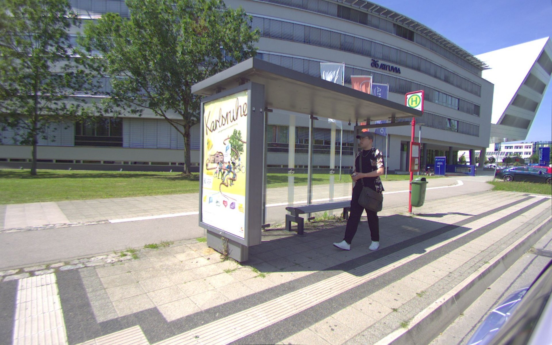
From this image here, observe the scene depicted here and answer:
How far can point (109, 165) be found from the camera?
85.0 feet

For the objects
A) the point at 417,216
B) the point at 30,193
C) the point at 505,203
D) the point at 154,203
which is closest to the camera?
the point at 417,216

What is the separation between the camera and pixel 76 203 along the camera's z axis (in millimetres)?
7135

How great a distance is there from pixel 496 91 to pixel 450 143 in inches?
1031

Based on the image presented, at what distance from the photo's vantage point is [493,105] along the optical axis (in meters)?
51.5

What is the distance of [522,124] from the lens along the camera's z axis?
62.4 m

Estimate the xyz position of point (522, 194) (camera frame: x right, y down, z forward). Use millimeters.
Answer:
(11126, 1095, 12684)

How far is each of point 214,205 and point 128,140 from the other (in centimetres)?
2540

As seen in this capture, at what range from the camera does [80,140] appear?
2582 centimetres

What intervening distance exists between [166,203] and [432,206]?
7.77 m

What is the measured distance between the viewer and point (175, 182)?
12.3 metres

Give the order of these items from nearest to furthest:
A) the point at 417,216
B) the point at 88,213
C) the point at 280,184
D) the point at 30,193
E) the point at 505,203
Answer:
1. the point at 88,213
2. the point at 417,216
3. the point at 30,193
4. the point at 505,203
5. the point at 280,184

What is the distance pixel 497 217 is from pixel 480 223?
4.33 ft

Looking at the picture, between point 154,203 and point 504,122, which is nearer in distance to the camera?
point 154,203

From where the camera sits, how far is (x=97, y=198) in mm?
7982

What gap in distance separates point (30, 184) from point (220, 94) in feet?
32.6

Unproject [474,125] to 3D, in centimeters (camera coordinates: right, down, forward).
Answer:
(3331, -693, 4696)

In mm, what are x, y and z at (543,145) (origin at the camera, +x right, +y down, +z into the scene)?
(33491, -2833, 35223)

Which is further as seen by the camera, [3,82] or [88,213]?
[3,82]

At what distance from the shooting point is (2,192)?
8.09m

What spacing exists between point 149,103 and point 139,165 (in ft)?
44.4

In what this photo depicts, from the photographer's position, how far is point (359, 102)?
4848mm

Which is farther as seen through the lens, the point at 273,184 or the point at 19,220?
the point at 273,184
